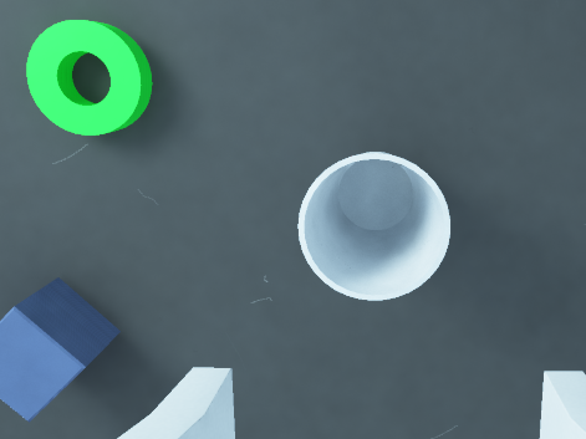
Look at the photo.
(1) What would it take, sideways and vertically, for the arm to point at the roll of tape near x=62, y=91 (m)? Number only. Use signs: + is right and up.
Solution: (-0.197, 0.074)
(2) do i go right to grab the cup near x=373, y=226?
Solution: nope
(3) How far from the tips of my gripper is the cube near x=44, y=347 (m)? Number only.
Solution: 0.307
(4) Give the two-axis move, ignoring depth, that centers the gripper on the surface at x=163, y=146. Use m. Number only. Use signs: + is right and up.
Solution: (-0.146, 0.040)
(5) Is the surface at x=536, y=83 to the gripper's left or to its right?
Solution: right
